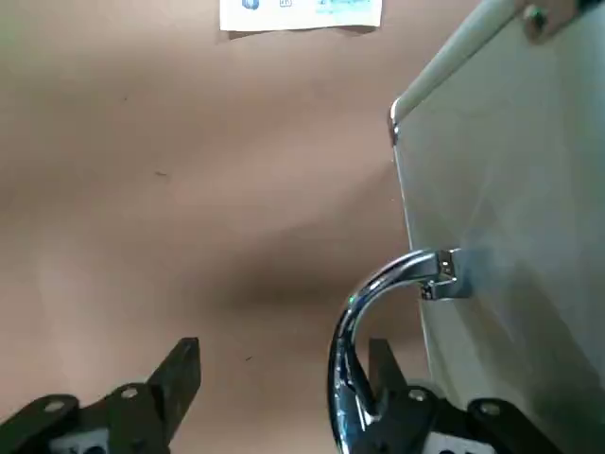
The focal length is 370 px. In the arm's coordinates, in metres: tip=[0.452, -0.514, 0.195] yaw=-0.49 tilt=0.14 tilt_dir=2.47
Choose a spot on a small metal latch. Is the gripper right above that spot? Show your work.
Small metal latch: pixel (544, 16)
Spot straight below the gripper: (327, 265)
Error right in the image ≈ 0.075 m
Error up in the image ≈ 0.108 m
Image right, in the arm's axes = (cos(yaw), sin(yaw)) = (cos(-0.49), sin(-0.49)) = (0.882, -0.471)
Image up, in the arm's axes = (-sin(yaw), cos(yaw)) = (0.471, 0.882)
Move = error right × image right + error up × image up = 0.075 × (0.882, -0.471) + 0.108 × (0.471, 0.882) = (0.117, 0.060) m
Goal = tip + move = (0.452, -0.514) + (0.117, 0.060) = (0.569, -0.454) m
Length of the move = √(0.117² + 0.060²) = 0.131 m
Lined up (within 0.02 m)? 0.131 ≥ 0.02, so no
